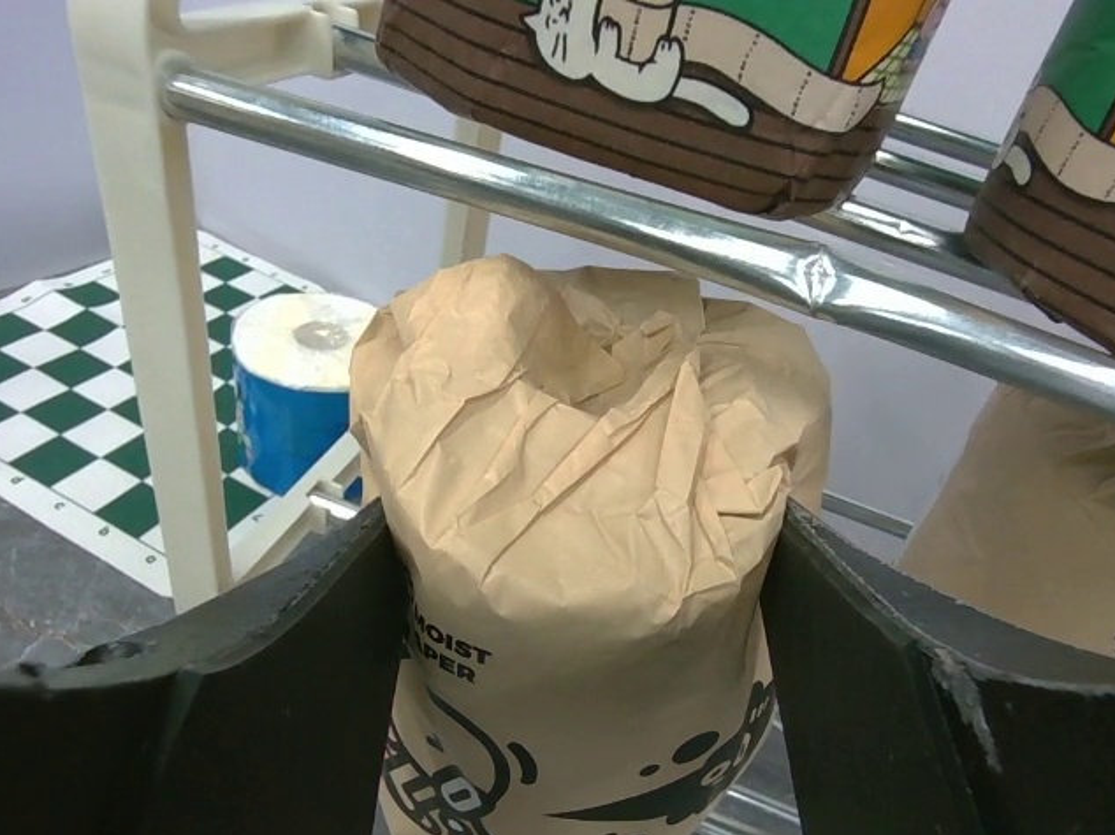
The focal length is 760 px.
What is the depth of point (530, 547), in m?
0.109
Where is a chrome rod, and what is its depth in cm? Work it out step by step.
Location: (781, 268)
Edges: (751, 293), (771, 232)
Span in pixels = sqrt((771 - 751)^2 + (293 - 232)^2) = 64 px
Real span ≈ 1.1 cm
Distance from the camera = focal length * real span / span in pixels = 760 * 1.1 / 64 = 13.1 cm
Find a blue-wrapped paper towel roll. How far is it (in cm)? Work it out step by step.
Location: (294, 333)
Edges: (265, 486), (309, 294)
Span in pixels = sqrt((309 - 265)^2 + (486 - 294)^2) = 197 px
Real span ≈ 13.6 cm
Distance from the camera = focal length * real span / span in pixels = 760 * 13.6 / 197 = 52.5 cm
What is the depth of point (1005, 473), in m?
0.208
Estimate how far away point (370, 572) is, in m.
0.112
